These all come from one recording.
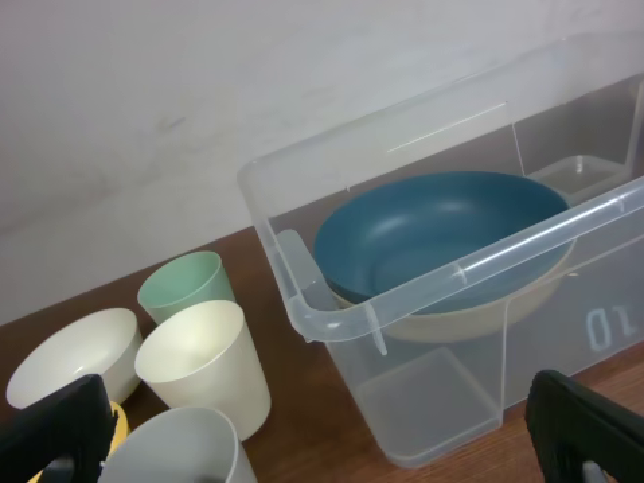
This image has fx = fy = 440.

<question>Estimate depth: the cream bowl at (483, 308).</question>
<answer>8.3 inches</answer>
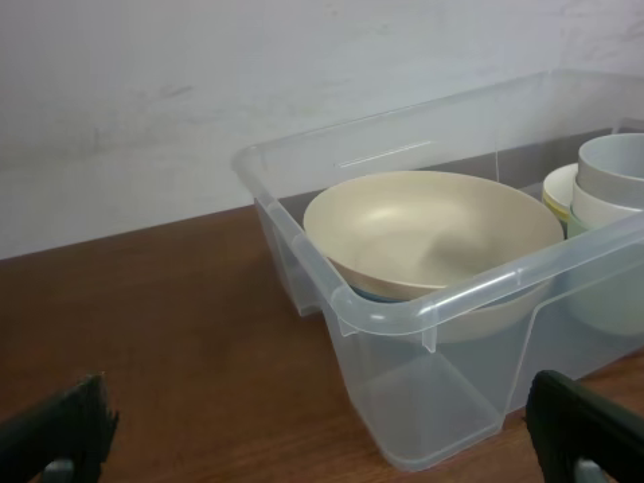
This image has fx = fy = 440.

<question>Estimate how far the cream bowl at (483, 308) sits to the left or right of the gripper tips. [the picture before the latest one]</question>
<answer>Right 3.1 inches</answer>
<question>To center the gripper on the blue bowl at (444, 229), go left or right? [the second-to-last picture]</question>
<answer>Right</answer>
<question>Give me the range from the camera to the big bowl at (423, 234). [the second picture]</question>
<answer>16.6 inches</answer>
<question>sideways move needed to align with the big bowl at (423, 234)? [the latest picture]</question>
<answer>Right 3.8 inches</answer>
